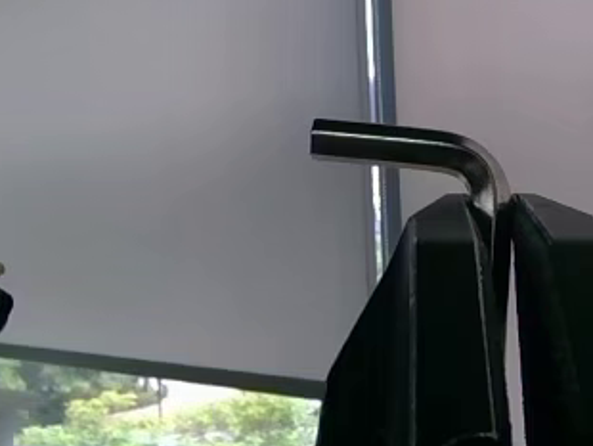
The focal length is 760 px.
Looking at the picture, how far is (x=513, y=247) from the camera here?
8.6 cm

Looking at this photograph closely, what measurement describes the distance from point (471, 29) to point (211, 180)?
0.355 metres

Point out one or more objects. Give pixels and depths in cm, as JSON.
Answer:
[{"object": "loose hex key", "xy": [416, 148], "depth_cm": 10.4}]

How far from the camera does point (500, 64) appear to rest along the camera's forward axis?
0.659m

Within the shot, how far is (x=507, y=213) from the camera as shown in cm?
9.0

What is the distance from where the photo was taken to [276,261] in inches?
33.13

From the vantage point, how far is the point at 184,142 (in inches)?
35.48

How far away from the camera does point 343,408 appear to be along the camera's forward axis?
65mm

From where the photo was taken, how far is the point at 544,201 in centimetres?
8.8

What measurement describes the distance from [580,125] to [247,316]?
435 mm

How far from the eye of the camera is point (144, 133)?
936mm

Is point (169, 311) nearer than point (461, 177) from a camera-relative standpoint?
No

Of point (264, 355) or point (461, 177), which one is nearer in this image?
point (461, 177)

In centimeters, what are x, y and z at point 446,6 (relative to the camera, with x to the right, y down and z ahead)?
(14.1, -20.3, 68.9)

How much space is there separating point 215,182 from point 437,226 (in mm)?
810

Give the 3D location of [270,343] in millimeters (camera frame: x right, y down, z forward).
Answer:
(-27, 134, 860)

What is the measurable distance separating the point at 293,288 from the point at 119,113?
0.322 m
